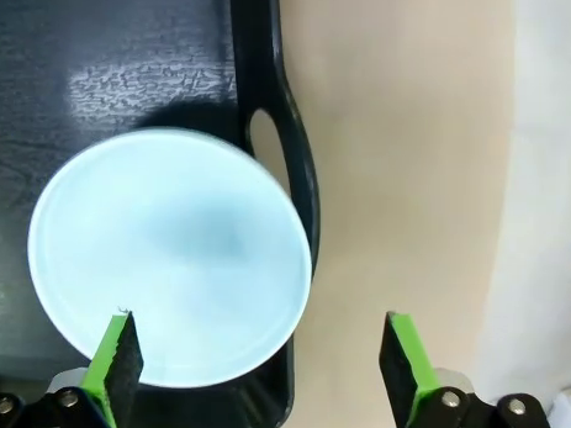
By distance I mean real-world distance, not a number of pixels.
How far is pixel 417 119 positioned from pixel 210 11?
0.346 ft

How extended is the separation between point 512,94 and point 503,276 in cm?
126.4

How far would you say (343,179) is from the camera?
0.212 meters

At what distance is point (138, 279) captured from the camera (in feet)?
0.559

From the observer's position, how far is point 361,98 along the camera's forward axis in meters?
0.197

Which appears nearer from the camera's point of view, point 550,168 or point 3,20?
point 3,20

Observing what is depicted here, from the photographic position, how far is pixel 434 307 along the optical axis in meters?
0.244

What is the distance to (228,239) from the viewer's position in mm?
164

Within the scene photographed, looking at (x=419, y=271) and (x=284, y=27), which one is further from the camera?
(x=419, y=271)

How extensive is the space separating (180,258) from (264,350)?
5.1cm

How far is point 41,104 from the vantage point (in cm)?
18.9

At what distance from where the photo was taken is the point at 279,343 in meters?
0.176

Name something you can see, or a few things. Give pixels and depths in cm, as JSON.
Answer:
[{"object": "light blue bowl", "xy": [170, 257], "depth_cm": 16.7}]

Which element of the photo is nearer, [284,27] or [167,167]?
[167,167]

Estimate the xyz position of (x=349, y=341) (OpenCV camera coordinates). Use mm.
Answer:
(38, 73, 251)

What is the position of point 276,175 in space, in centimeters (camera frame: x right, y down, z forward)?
(-0.4, -1.7, 19.9)

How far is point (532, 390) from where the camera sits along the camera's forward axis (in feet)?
4.953

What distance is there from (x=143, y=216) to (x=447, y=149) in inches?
5.62
